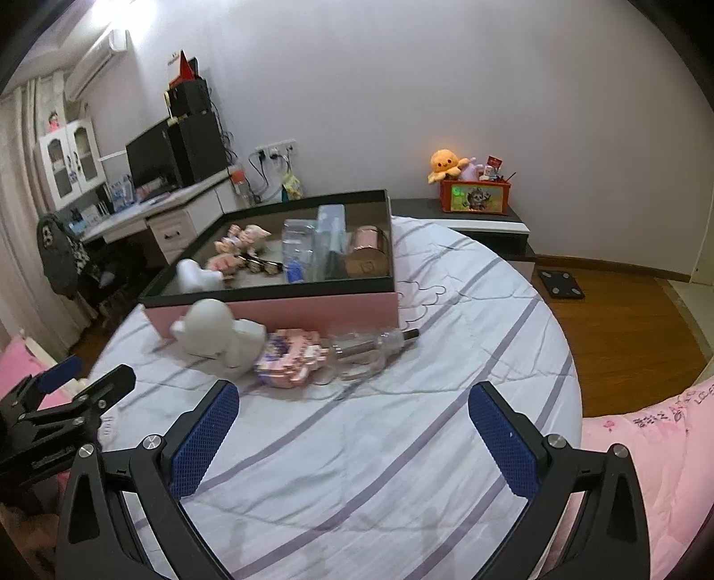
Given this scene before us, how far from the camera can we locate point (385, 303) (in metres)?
0.213

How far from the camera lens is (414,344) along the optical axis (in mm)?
221

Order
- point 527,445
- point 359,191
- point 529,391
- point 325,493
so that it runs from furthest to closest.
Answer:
point 359,191
point 529,391
point 325,493
point 527,445

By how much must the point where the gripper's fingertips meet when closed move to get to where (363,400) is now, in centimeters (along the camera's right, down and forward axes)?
(0.7, 3.1, 6.0)

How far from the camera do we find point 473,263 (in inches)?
11.59

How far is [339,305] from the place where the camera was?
0.715 feet

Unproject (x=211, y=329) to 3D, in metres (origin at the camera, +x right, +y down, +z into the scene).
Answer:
(-0.106, 0.018, 0.190)

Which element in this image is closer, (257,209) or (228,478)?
(228,478)

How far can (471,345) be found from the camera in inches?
8.30

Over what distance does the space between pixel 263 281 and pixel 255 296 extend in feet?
0.356

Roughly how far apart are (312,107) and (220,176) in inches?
23.39

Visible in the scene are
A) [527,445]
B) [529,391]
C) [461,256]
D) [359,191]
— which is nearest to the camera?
[527,445]

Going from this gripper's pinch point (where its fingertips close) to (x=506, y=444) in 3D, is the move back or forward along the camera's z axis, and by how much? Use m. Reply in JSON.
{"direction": "back", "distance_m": 0.058}

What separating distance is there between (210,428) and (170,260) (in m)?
1.455

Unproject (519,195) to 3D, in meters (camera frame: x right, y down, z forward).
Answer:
(0.912, -0.600, 1.207)

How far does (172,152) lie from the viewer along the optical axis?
1000 mm

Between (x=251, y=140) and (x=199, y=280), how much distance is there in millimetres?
1388

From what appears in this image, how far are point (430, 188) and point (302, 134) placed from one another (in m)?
0.727

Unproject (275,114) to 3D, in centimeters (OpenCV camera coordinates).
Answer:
(-40.3, -100.9, 115.3)

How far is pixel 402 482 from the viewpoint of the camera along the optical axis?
138 millimetres

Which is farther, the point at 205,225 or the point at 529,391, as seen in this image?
the point at 205,225

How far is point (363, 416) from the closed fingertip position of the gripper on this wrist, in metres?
0.063

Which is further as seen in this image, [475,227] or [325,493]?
[475,227]

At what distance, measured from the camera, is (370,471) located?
147 mm

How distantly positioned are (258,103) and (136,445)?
1.563m

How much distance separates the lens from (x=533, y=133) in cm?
96.9

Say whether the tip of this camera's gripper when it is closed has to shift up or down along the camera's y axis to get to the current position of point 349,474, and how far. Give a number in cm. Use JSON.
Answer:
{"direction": "down", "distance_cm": 6.7}
